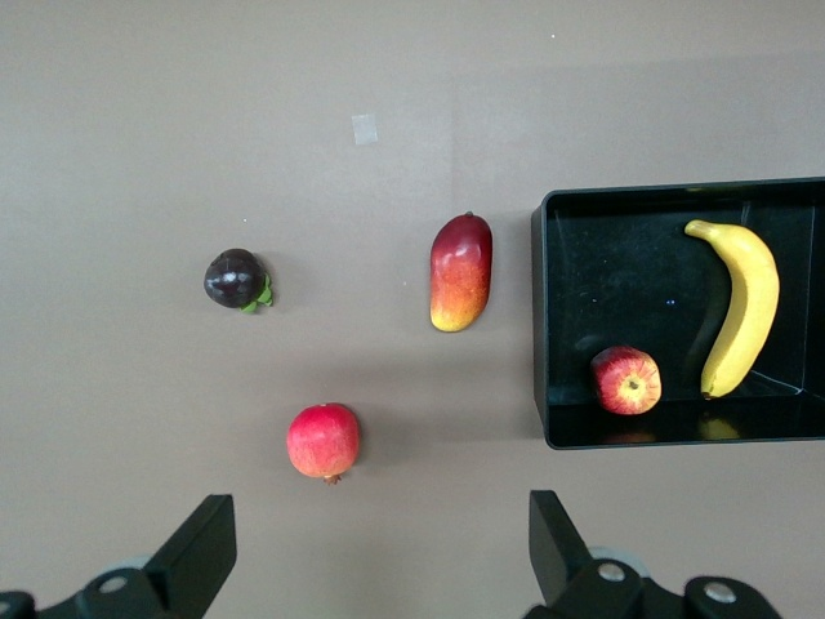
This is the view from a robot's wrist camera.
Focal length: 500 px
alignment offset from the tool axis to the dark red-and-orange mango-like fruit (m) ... right: 0.05 / up: 0.10
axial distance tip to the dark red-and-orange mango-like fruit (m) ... 0.33
